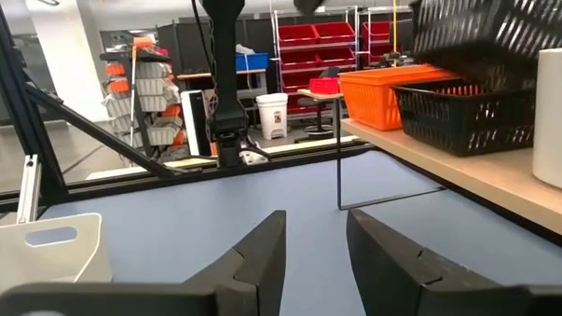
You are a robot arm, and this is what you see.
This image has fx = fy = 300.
Question: For the fingertips to meet the black basket at [470, 120], what sideways, vertical and forward/back shift is required?
Answer: Right 13.1 cm, up 0.9 cm and forward 13.4 cm.

